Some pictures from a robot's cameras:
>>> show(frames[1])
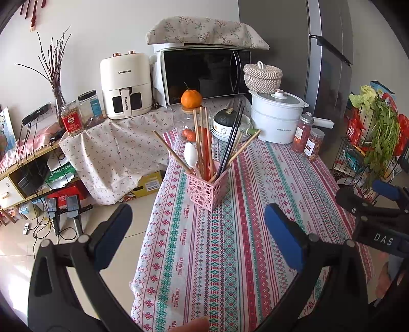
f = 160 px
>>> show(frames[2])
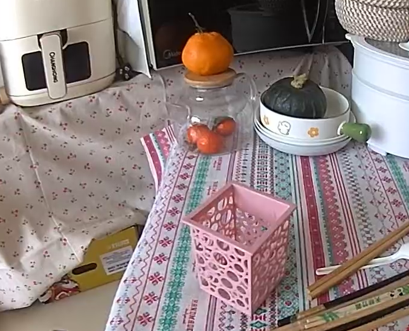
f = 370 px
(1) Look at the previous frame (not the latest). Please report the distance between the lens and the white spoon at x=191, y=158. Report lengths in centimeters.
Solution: approx. 33.4 centimetres
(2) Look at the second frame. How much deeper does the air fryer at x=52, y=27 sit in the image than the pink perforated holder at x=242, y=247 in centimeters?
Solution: approx. 29.8 centimetres
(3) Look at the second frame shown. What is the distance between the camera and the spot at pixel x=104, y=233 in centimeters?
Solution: approx. 71.1 centimetres
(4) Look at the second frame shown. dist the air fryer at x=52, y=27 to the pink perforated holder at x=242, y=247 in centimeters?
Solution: approx. 53.0 centimetres
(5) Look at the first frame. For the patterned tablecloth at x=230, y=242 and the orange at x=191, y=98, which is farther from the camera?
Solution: the orange
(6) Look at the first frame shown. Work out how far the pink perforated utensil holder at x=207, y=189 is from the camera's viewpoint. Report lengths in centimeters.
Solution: approx. 32.7 centimetres
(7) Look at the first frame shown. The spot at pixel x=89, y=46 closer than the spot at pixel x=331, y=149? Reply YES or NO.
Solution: YES
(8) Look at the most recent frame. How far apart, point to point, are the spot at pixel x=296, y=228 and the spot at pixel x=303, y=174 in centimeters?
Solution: approx. 12.3 centimetres
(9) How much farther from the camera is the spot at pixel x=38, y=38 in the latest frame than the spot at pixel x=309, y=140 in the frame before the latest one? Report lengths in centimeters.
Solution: 14.0 centimetres
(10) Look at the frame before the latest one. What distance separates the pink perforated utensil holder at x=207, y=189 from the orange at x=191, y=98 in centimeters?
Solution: approx. 35.2 centimetres
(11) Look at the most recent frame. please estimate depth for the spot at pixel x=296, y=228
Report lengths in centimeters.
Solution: approx. 44.5 centimetres
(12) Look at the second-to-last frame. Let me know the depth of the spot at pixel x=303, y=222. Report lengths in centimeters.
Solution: approx. 30.4 centimetres
